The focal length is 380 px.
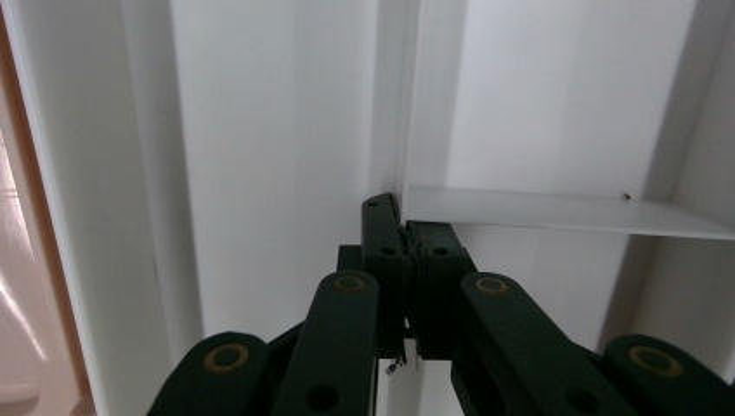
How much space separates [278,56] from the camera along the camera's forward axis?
130 millimetres

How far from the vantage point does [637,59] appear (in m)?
0.128

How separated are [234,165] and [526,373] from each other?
127 mm

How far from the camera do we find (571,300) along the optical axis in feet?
0.556

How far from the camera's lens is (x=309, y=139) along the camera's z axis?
14.3 cm

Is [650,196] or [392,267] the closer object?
[392,267]

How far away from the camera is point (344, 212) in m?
0.156

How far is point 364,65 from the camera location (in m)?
0.130

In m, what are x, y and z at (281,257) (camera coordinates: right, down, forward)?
(-0.037, 0.021, 0.164)

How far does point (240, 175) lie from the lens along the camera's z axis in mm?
150

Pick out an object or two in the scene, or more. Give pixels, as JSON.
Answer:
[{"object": "white divider", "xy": [553, 212]}]

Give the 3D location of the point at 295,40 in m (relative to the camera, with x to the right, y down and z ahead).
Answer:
(-0.024, -0.057, 0.128)

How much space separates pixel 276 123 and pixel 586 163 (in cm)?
12.0

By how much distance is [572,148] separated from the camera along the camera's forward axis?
0.143 metres

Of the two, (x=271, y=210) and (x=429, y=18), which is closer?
(x=429, y=18)

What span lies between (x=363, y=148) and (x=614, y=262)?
0.120 m

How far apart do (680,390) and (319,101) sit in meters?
0.122

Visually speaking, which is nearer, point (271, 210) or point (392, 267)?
point (392, 267)
